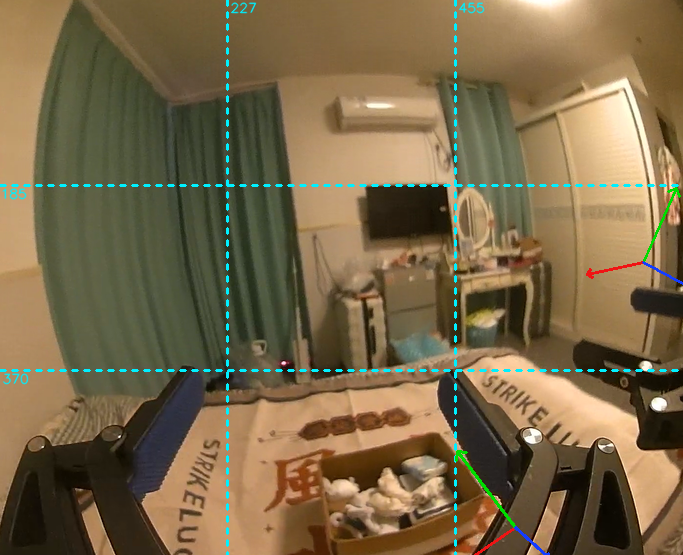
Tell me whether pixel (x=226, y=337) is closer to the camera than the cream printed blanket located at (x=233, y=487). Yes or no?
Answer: No.
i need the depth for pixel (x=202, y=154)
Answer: Roughly 2.12 metres.
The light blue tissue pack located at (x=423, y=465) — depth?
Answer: Roughly 0.42 metres.
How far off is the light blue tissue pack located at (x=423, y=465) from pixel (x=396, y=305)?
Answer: Roughly 1.67 metres.
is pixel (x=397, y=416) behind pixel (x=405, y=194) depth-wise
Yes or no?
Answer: No.
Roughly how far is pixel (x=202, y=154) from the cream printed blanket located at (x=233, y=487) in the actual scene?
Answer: Roughly 2.37 metres.
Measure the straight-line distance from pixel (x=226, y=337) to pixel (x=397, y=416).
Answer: Roughly 1.97 metres.
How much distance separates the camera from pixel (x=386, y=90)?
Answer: Roughly 2.28 metres.
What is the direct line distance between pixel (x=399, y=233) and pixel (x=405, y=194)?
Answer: Roughly 0.31 metres.
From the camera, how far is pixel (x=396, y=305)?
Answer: Roughly 2.07 metres.
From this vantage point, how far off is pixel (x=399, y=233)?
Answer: Roughly 2.36 metres.
